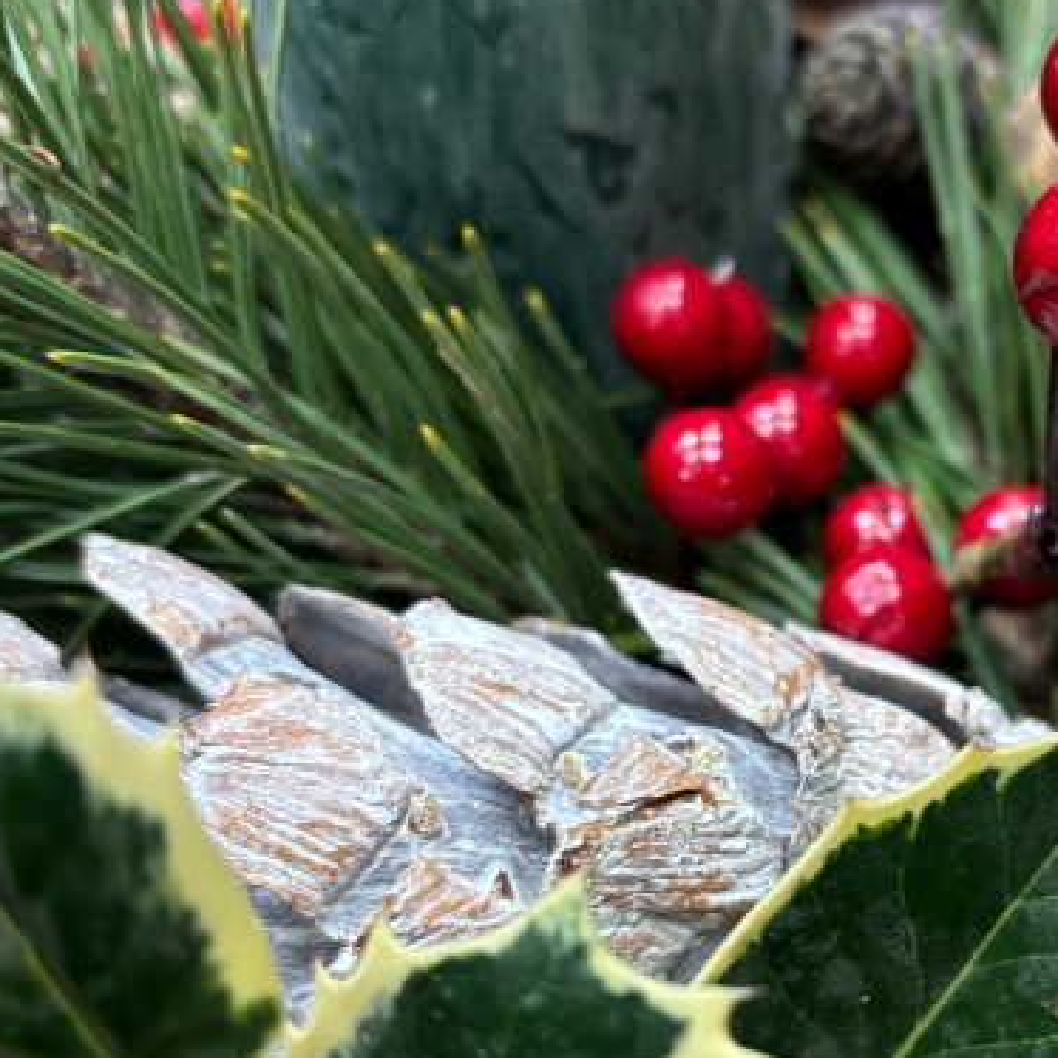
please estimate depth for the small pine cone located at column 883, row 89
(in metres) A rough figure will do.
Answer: 0.35
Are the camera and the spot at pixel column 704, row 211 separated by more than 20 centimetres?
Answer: yes
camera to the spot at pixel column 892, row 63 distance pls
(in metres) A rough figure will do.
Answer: 0.35
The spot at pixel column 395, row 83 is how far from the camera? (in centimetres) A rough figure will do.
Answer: 30
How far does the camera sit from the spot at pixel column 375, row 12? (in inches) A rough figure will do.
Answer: 11
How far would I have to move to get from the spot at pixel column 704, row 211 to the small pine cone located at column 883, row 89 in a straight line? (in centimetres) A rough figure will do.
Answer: 4
